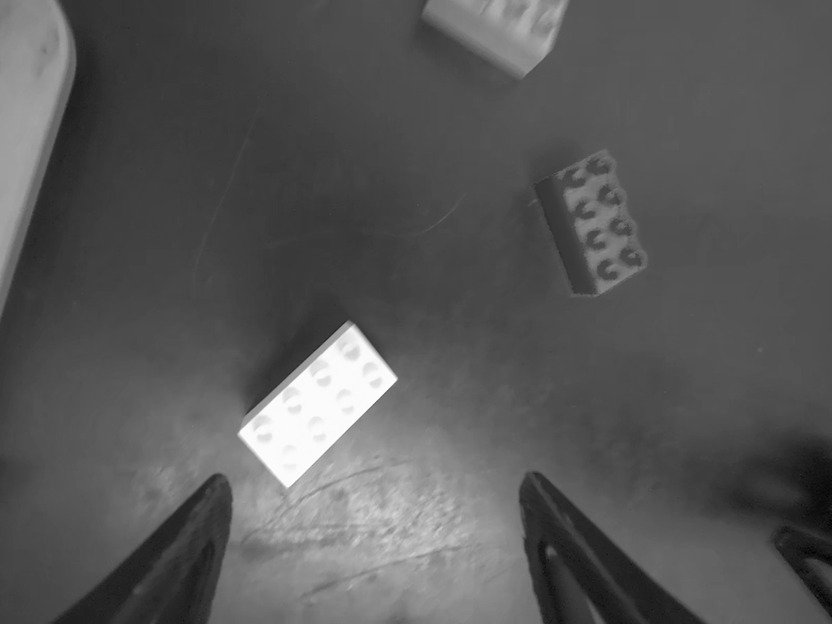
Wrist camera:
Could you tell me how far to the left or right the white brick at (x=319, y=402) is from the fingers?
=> Left: 0.9 in.
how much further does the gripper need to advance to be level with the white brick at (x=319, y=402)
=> Approx. 2.1 in.
